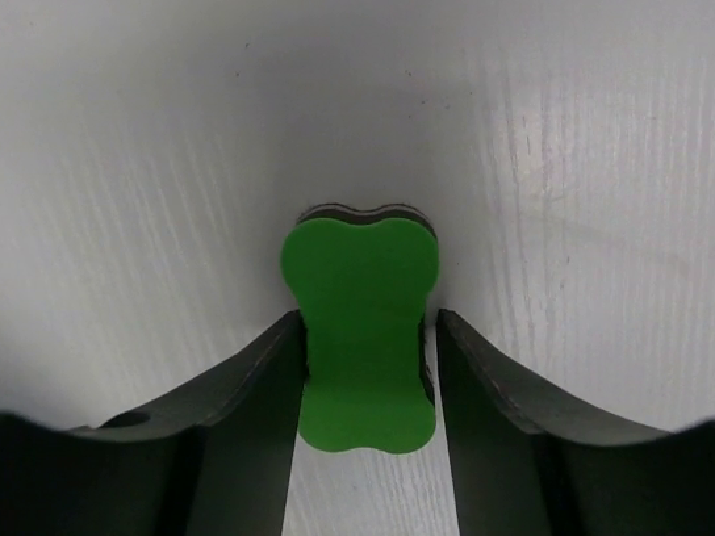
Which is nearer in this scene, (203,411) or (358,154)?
(203,411)

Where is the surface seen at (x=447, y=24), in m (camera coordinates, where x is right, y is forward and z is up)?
(0.023, 0.128, 0.062)

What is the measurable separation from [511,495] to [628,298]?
106mm

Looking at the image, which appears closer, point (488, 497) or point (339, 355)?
point (488, 497)

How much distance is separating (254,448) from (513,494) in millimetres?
44

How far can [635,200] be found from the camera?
143 millimetres

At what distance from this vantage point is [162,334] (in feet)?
0.541

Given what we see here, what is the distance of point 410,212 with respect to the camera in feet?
0.465

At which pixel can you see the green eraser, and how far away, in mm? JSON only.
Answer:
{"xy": [356, 284], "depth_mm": 136}

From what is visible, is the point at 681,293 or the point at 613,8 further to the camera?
the point at 681,293

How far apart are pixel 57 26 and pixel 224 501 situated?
129 millimetres

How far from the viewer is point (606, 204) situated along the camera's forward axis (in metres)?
0.143

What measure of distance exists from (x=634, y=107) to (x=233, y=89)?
0.353 ft

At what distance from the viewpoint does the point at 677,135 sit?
0.445ft

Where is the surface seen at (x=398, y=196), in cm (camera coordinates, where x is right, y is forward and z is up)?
(1.2, 14.3, 2.0)

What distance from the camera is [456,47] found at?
130 mm

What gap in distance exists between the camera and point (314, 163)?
14.2cm

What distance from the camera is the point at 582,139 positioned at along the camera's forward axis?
0.449 feet
